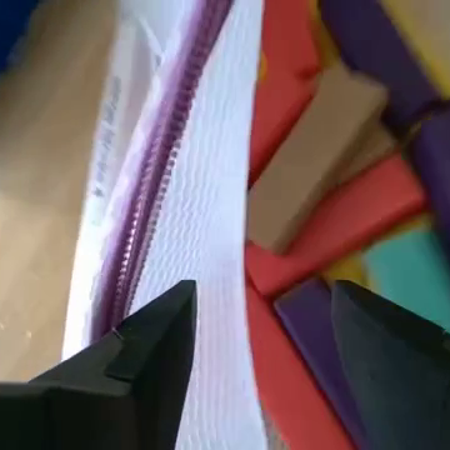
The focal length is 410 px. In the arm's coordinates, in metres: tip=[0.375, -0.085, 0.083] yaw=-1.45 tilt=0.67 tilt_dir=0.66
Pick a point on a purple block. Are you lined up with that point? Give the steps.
Purple block: at (303, 306)
Where the gripper would land if lowered vertically: (311, 307)
Error right in the picture ≈ -0.003 m
Error up in the picture ≈ 0.000 m
Picture right, in the arm's axes = (cos(yaw), sin(yaw)) = (cos(-1.45), sin(-1.45)) = (0.121, -0.993)
Picture up, in the arm's axes = (-sin(yaw), cos(yaw)) = (0.993, 0.121)
Move = error right · picture right + error up · picture up = -0.003 · (0.121, -0.993) + 0.000 · (0.993, 0.121) = (0.000, 0.003) m
Target = tip + move = (0.375, -0.085) + (0.000, 0.003) = (0.375, -0.082) m
Length of the move = √(0.000² + 0.003²) = 0.003 m
Lined up (within 0.02 m)? 0.003 < 0.02, so yes
